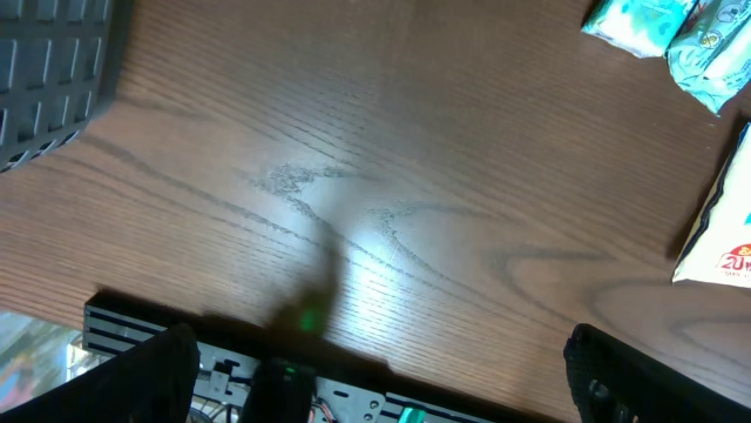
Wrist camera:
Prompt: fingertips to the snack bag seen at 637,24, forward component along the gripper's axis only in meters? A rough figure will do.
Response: 0.20

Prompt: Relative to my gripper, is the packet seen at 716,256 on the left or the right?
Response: right

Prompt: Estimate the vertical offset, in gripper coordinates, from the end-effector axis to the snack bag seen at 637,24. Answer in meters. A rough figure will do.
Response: up by 0.07

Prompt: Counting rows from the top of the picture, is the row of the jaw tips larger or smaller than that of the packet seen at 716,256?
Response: larger

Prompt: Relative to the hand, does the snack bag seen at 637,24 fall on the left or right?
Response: right

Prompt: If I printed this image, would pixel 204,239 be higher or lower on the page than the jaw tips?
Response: higher

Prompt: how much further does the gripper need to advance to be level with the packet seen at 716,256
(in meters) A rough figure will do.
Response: 0.21

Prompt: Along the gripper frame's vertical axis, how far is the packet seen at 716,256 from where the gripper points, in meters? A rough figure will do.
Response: down by 0.11

